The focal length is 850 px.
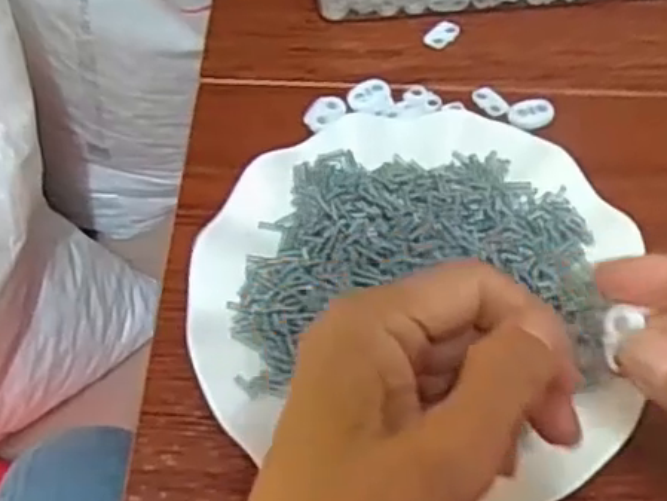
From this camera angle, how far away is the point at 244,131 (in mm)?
417

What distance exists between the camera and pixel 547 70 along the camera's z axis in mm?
446

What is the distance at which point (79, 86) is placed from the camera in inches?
32.33

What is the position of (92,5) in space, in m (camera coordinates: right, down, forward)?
(-0.202, -0.206, 0.719)

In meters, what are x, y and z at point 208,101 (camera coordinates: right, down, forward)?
(-0.063, -0.075, 0.432)

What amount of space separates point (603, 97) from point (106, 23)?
46.1cm

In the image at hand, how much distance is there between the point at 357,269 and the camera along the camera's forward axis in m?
0.359

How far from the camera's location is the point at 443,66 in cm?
44.5

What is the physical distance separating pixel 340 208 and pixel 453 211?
4.9 centimetres

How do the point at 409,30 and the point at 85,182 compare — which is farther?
the point at 85,182

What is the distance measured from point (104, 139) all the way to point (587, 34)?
53.9cm

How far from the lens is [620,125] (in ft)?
1.388

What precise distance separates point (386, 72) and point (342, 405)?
0.254 metres

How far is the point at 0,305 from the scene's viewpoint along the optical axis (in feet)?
2.329

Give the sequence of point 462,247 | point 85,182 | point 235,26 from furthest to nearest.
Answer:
point 85,182
point 235,26
point 462,247

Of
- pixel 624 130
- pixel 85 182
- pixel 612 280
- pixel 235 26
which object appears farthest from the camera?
pixel 85 182

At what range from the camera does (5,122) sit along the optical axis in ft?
2.306

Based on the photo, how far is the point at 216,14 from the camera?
1.542 ft

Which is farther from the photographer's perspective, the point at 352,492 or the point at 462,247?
the point at 462,247

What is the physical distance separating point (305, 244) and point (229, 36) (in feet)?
0.503

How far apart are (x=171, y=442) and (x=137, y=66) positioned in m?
0.501

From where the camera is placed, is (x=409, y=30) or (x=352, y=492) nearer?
(x=352, y=492)

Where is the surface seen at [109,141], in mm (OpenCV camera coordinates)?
(-226, -109, 859)
